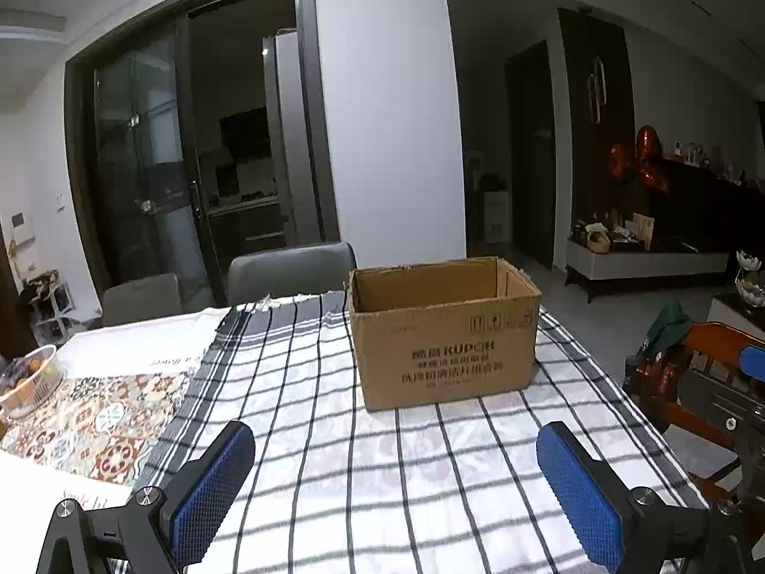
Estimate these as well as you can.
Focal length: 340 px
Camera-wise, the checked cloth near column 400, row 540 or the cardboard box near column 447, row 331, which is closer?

the checked cloth

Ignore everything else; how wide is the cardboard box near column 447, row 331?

0.214 m

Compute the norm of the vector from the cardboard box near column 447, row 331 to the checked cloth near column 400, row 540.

0.224 m

